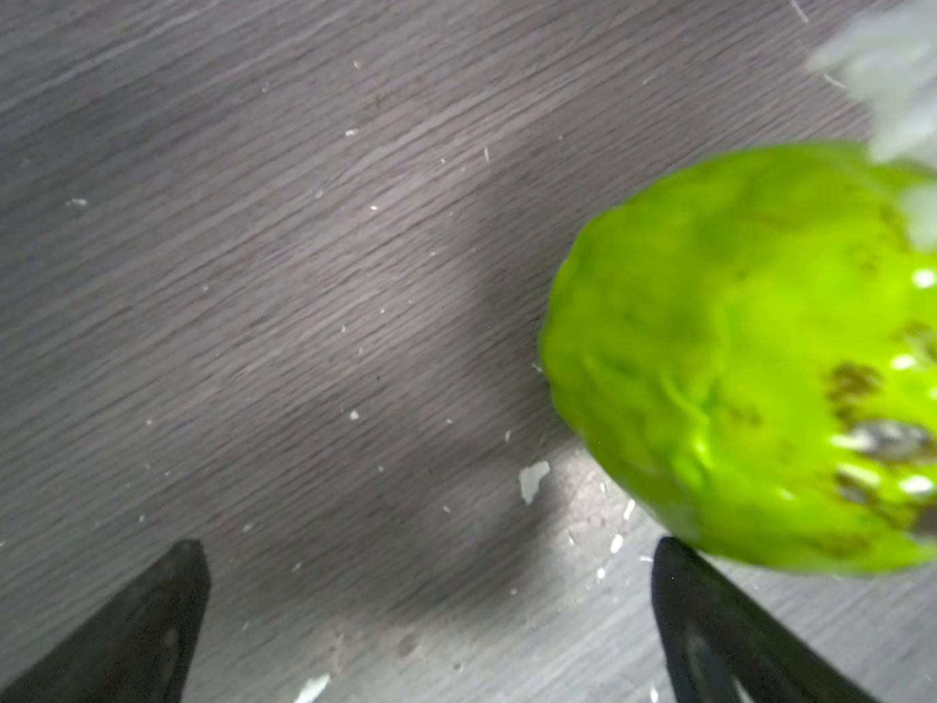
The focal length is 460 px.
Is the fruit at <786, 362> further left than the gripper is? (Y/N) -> N
